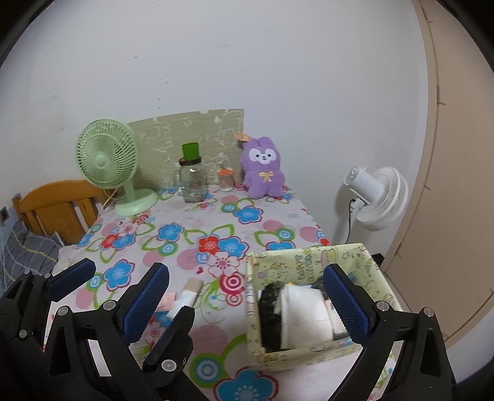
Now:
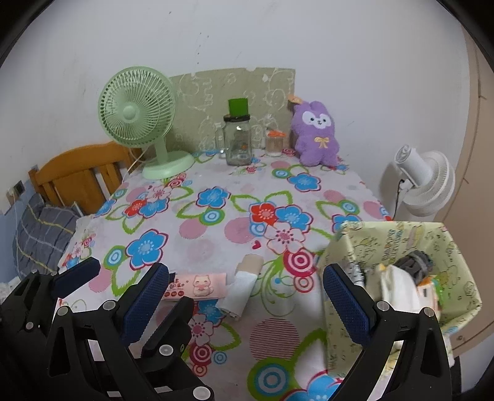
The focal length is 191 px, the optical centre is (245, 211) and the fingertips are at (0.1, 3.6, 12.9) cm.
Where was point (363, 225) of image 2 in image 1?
[267, 253]
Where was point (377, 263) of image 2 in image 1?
[289, 282]
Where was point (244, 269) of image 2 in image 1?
[187, 289]
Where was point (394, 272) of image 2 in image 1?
[290, 291]
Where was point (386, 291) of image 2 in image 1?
[284, 307]
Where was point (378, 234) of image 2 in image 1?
[284, 260]
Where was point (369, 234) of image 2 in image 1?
[275, 260]
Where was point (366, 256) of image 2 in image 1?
[280, 277]
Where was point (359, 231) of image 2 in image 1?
[265, 258]
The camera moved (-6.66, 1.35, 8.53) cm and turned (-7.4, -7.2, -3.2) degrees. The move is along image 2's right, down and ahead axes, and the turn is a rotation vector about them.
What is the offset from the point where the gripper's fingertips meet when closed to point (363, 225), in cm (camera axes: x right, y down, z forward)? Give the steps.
In image 1: (267, 253)
Lens distortion: too large to triangulate
Estimated depth ≈ 17.9 cm
Right of the camera ≈ 12.8 cm
Down from the camera ≈ 1.5 cm
From the fingertips = (right, down, depth) − fingertips = (12.8, 1.5, 17.9) − (0.1, 3.6, 12.9) = (12.7, -2.1, 5.0) cm
Between the fingers? no
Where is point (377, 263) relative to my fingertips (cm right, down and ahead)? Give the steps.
In image 1: (289, 282)
Lens distortion: too large to triangulate
Estimated depth ≈ 20.8 cm
Right of the camera ≈ 18.0 cm
Down from the camera ≈ 7.0 cm
From the fingertips = (right, down, depth) − fingertips = (18.0, 7.0, 20.8) − (0.1, 3.6, 12.9) = (17.9, 3.4, 7.9) cm
Between the fingers? no
